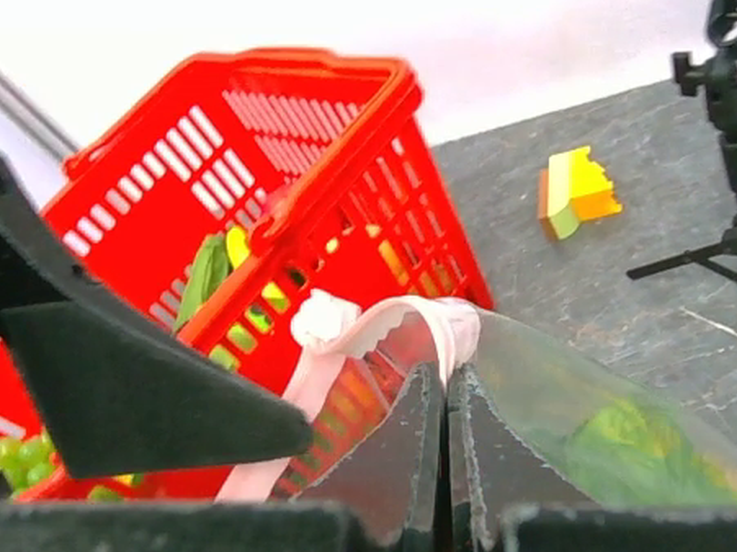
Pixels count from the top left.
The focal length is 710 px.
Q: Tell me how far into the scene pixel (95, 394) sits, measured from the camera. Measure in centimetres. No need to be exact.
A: approx. 21 cm
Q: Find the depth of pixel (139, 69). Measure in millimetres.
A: approx. 895 mm
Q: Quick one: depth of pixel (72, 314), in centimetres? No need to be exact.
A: approx. 20 cm
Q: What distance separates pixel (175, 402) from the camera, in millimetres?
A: approx. 213 mm
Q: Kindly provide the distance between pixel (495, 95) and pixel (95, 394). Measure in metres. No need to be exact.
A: approx. 0.65 m
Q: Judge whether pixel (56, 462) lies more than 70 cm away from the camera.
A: no
